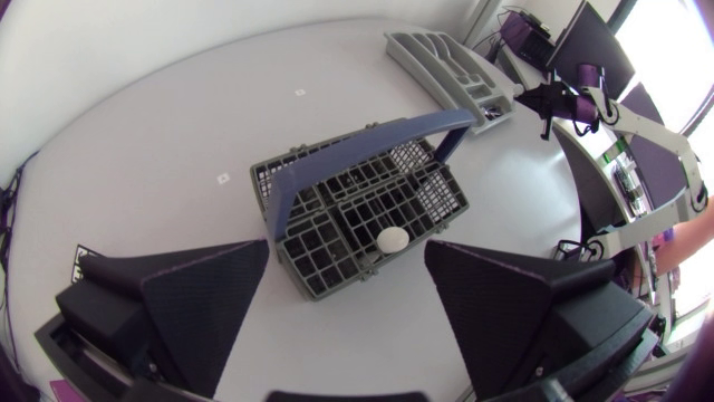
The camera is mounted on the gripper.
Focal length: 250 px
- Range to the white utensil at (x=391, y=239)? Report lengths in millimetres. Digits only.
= 222
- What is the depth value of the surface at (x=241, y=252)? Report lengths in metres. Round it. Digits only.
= 0.08
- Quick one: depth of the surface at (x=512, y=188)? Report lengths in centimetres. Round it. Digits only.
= 50
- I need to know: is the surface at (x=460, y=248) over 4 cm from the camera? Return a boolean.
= True
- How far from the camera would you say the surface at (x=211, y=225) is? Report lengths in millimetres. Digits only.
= 323
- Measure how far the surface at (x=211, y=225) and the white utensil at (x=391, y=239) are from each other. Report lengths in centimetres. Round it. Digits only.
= 26
